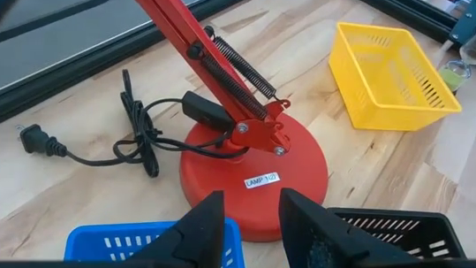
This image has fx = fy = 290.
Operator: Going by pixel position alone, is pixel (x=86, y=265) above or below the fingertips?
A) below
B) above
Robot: A
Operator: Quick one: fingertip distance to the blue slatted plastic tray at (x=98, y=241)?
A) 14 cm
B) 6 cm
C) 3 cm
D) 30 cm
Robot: A
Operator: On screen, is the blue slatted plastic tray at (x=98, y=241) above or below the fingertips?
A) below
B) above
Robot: A
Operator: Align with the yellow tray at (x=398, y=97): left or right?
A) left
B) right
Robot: B
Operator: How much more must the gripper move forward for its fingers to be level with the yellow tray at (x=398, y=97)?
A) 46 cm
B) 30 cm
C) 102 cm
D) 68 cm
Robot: B
